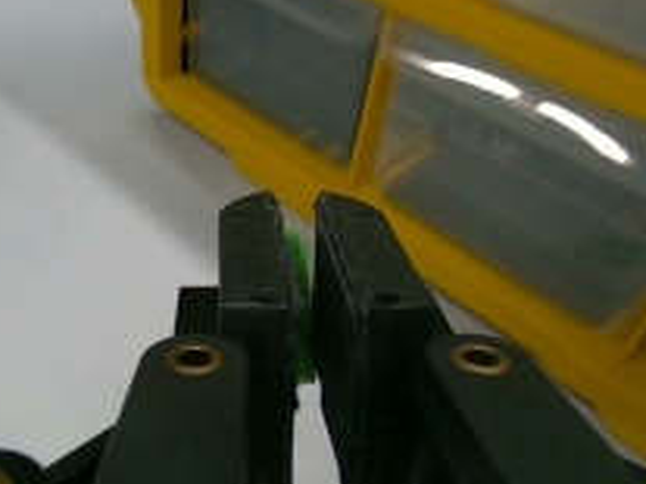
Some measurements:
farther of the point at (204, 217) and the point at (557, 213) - The point at (204, 217).
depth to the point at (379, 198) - 0.292 meters.
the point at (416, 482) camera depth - 0.082 meters.
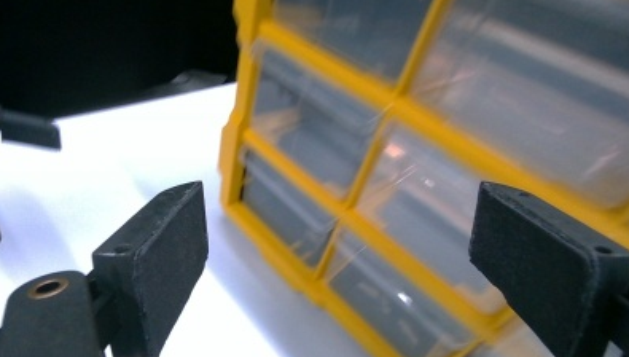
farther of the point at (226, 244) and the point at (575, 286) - The point at (226, 244).
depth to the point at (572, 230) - 0.072 meters.
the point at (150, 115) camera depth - 0.490 meters.
